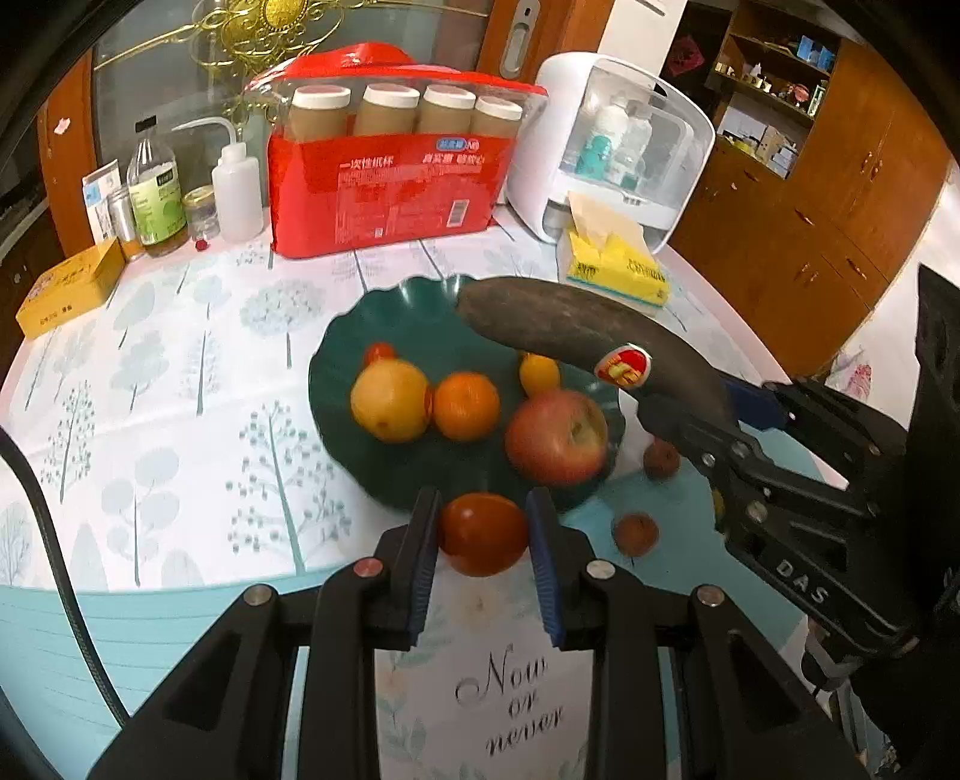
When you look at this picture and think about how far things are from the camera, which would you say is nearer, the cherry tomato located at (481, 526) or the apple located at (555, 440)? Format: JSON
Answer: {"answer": "cherry tomato"}
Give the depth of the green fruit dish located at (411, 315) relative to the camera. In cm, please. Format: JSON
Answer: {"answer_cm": 32}
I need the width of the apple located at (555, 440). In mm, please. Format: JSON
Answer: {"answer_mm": 66}
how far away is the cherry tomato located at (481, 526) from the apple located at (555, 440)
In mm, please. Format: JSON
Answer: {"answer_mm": 114}
